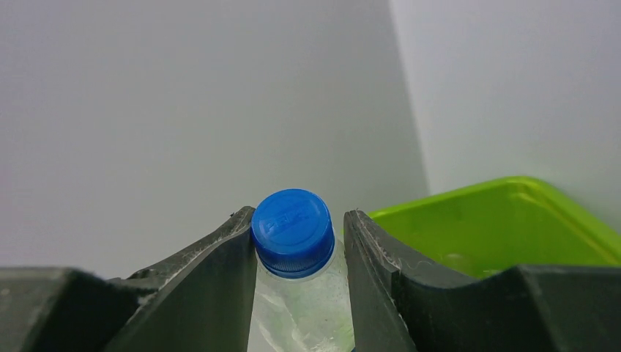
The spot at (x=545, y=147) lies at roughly 40.3 cm from the camera.
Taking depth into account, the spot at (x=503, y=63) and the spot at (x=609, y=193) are 19.4 cm apart.
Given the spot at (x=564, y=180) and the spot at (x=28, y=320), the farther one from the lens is the spot at (x=564, y=180).
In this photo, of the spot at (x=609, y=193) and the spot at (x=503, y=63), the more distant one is the spot at (x=503, y=63).
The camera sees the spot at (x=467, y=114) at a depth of 50.5 cm.
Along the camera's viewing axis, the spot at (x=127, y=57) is 45.3 cm out.
